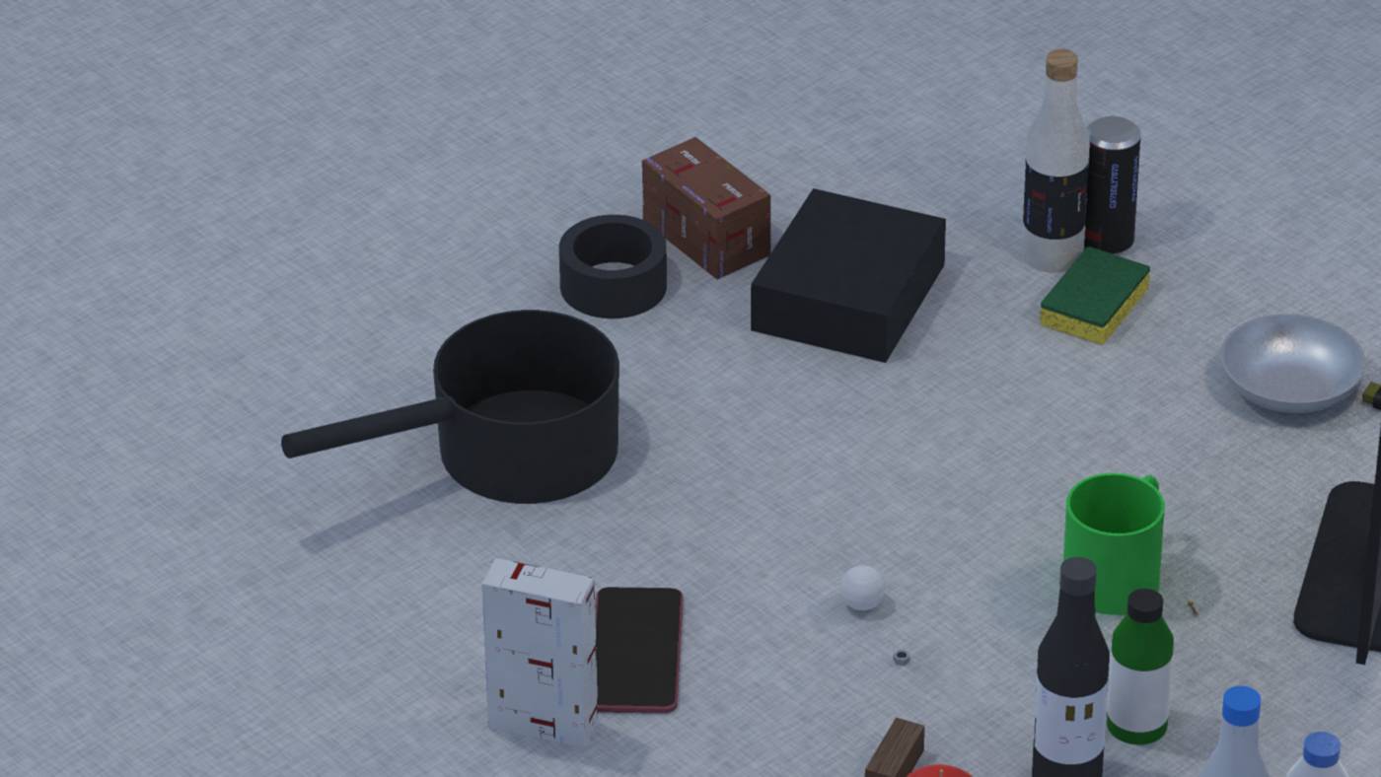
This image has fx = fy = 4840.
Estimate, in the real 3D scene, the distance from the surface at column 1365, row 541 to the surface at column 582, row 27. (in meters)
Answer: Somewhere around 1.1 metres.
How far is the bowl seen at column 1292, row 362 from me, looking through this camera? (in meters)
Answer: Around 4.6 metres.
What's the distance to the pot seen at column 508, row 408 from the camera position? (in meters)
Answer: The camera is 4.5 metres from the pot seen at column 508, row 408.
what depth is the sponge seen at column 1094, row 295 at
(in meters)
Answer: Roughly 4.6 metres from the viewpoint.
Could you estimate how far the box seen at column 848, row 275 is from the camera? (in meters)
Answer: That's 4.6 metres.
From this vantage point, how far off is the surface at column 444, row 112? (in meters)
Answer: I'd say 4.9 metres.
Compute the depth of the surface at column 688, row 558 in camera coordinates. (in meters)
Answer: Close to 4.3 metres.
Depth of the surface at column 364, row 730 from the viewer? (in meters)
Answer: About 4.2 metres from the camera.
